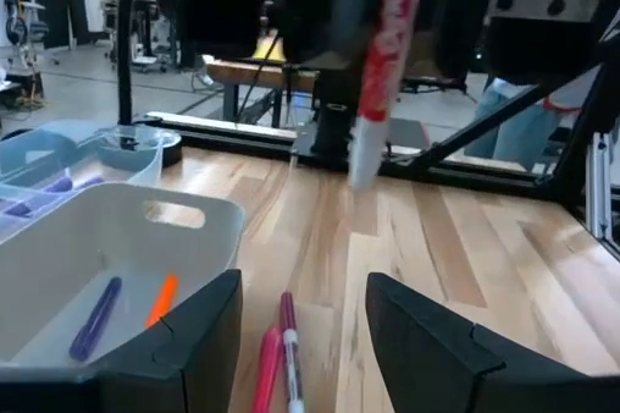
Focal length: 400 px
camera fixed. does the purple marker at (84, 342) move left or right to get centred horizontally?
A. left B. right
B
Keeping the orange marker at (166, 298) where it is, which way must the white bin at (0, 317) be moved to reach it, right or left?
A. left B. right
B
